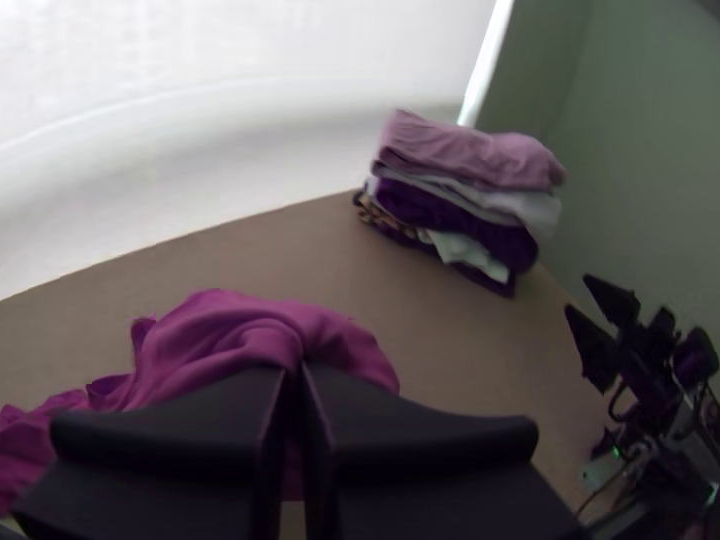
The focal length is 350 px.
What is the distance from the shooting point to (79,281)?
374 mm

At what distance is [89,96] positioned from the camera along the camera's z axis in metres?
0.31

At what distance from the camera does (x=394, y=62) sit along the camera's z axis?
0.66 metres

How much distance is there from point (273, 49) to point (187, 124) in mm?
189

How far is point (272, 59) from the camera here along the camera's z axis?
0.48m

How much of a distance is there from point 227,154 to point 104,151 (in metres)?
0.22

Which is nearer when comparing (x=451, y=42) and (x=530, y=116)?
(x=451, y=42)

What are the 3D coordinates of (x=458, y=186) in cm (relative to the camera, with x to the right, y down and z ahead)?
(15.2, -12.4, 49.7)

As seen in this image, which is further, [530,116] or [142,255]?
[530,116]

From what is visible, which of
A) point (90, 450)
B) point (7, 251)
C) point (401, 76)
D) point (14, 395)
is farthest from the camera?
point (401, 76)

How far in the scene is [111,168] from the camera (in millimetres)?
408

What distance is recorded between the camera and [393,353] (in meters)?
0.44

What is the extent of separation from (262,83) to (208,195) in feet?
0.74

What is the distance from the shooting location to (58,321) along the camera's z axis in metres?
0.32

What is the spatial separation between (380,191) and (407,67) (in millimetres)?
397

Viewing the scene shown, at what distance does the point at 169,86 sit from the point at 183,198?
21.1 centimetres

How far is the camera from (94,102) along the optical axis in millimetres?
325

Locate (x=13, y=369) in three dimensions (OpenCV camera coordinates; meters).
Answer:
(-0.426, 0.129, 0.253)

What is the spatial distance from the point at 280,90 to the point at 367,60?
0.21 meters

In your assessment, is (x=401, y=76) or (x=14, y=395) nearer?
(x=14, y=395)

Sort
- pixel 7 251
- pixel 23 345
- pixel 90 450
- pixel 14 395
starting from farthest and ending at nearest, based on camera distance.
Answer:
pixel 7 251
pixel 23 345
pixel 14 395
pixel 90 450

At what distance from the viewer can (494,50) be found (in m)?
0.80

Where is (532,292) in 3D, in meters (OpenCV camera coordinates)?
(0.337, 0.041, 0.607)
